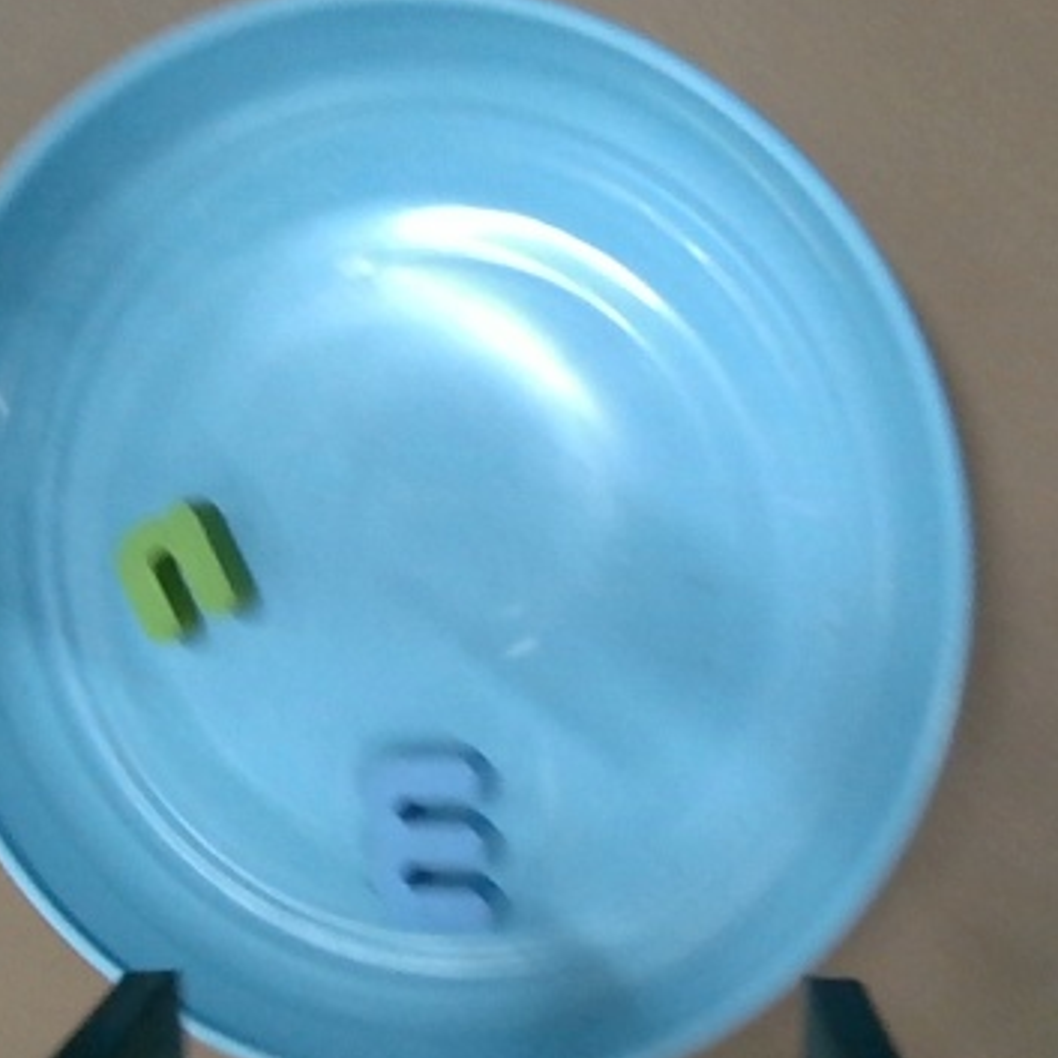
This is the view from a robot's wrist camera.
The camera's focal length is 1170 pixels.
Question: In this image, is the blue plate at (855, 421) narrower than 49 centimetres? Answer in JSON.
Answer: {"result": true}

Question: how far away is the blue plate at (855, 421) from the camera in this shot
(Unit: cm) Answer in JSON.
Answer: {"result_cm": 19.3}

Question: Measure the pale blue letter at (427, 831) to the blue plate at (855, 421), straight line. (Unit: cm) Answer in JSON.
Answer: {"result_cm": 11.3}

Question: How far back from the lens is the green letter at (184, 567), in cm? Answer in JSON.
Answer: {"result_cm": 22.9}

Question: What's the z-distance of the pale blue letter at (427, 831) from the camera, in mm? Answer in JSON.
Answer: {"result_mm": 230}

